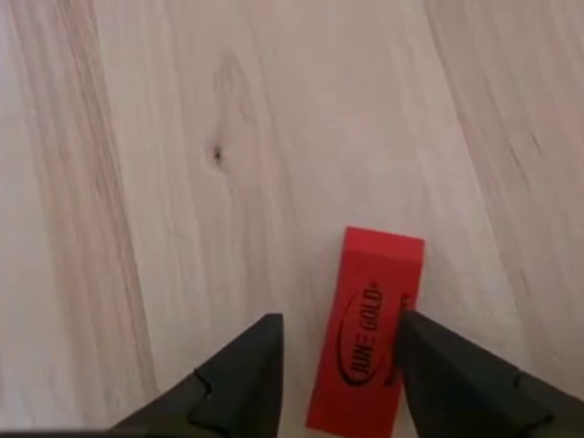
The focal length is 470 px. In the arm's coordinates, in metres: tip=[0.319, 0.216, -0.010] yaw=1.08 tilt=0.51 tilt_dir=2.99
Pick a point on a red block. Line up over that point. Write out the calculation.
Red block: pixel (358, 378)
Spot straight below the gripper: (349, 333)
Error right in the picture ≈ 0.002 m
Error up in the picture ≈ -0.010 m
Picture right, in the arm's axes = (cos(yaw), sin(yaw)) = (cos(1.08), sin(1.08)) = (0.471, 0.882)
Picture up, in the arm's axes = (-sin(yaw), cos(yaw)) = (-0.882, 0.471)
Move = error right × picture right + error up × picture up = 0.002 × (0.471, 0.882) + (-0.010) × (-0.882, 0.471) = (0.010, -0.003) m
Goal = tip + move = (0.319, 0.216) + (0.010, -0.003) = (0.329, 0.213) m
Length of the move = √(0.010² + (-0.003)²) = 0.010 m
Already lined up (within 0.02 m)? 0.010 < 0.02, so yes
